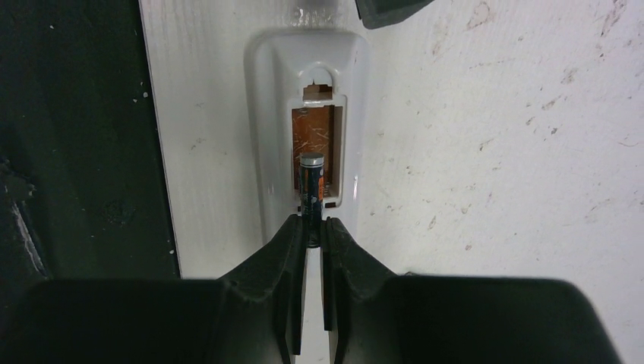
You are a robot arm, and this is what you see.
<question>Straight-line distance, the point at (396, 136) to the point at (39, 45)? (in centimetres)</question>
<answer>15.6 centimetres</answer>
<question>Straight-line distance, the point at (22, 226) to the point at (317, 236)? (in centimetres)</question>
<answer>13.7 centimetres</answer>
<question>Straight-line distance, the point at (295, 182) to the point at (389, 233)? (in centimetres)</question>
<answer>8.5 centimetres</answer>
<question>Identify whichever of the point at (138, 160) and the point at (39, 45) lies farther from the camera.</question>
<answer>the point at (138, 160)</answer>
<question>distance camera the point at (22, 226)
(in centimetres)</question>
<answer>15.0 centimetres</answer>
